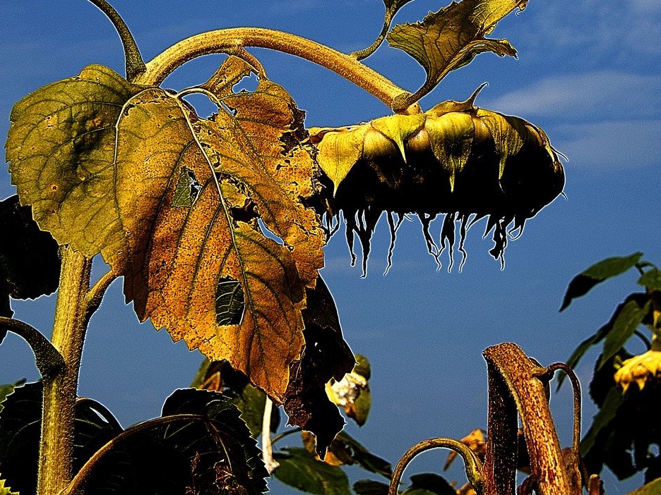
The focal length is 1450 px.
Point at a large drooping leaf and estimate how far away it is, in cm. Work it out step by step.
Pixel: (181, 205)
Edge pixels: (41, 88), (301, 308)
Apparent size = √((301 - 41)² + (308 - 88)²) = 341 px
Actual size ≈ 22.3 cm
Distance = focal length × actual size / apparent size = 1450 × 22.3 / 341 = 94.8 cm
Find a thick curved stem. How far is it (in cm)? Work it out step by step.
Pixel: (272, 43)
Edge pixels: (155, 57), (407, 92)
Apparent size = √((407 - 155)² + (92 - 57)²) = 254 px
Actual size ≈ 19.4 cm
Distance = focal length × actual size / apparent size = 1450 × 19.4 / 254 = 110.7 cm
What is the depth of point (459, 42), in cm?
106.0
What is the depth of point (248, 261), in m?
0.949
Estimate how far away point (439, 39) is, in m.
1.058
